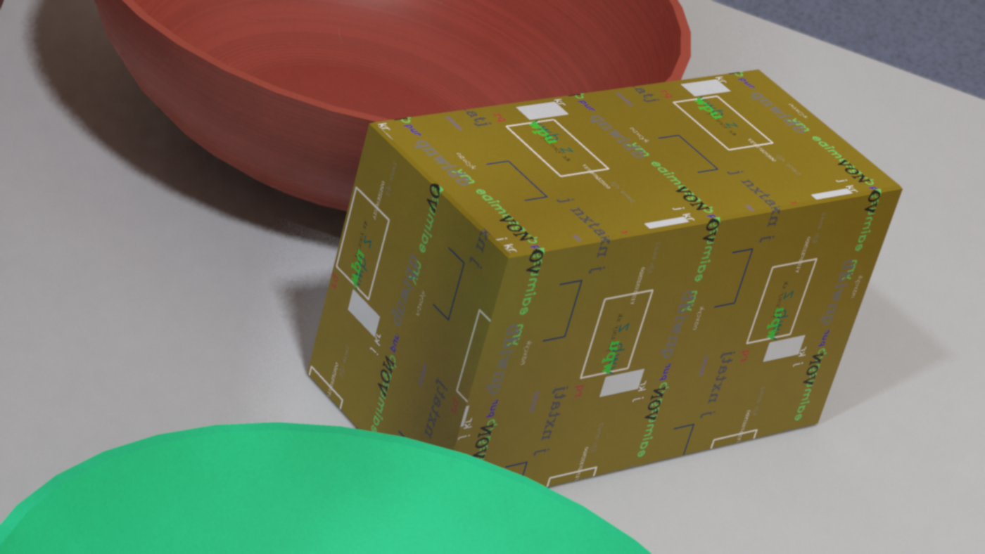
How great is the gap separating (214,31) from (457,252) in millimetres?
209

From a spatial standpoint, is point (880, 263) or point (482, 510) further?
point (880, 263)

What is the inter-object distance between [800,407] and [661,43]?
0.130m

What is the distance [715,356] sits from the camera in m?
0.767

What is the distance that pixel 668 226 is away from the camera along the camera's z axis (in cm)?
72.6

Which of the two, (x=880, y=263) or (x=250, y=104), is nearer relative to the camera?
(x=250, y=104)

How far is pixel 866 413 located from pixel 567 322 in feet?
0.436

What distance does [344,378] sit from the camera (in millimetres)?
760

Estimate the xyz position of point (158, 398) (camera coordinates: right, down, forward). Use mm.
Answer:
(-83, 30, 750)

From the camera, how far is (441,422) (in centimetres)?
72.9

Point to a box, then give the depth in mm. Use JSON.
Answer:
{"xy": [601, 275], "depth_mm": 721}

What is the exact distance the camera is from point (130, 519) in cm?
66.9

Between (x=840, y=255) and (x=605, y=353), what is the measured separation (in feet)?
0.244

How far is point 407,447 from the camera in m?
0.698

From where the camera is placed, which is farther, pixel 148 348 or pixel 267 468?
pixel 148 348

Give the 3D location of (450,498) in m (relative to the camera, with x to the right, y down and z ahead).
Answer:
(-0.010, 0.051, 0.697)

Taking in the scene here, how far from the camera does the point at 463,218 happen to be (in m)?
0.709

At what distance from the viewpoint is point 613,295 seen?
0.728 meters
